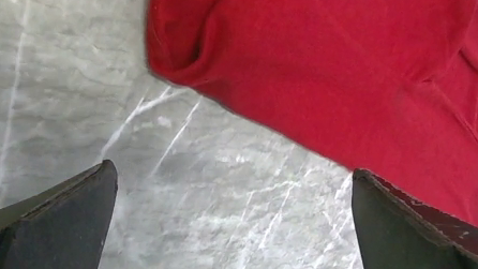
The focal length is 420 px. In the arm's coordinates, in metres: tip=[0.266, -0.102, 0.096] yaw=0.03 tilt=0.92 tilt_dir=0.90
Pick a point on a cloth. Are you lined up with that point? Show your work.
Cloth: at (330, 0)
Spot straight below the gripper: (130, 131)
Offset right in the picture ≈ 0.128 m
Offset up in the picture ≈ 0.070 m
Picture right, in the arm's axes = (cos(yaw), sin(yaw)) = (cos(0.03), sin(0.03)) = (1.000, 0.030)
Picture up, in the arm's axes = (-sin(yaw), cos(yaw)) = (-0.030, 1.000)
Move = offset right · picture right + offset up · picture up = 0.128 · (1.000, 0.030) + 0.070 · (-0.030, 1.000) = (0.126, 0.074) m
New position = tip + move = (0.266, -0.102) + (0.126, 0.074) = (0.392, -0.028) m
Distance to move = √(0.126² + 0.074²) = 0.146 m
Lined up (within 0.02 m)? 0.146 ≥ 0.02, so no
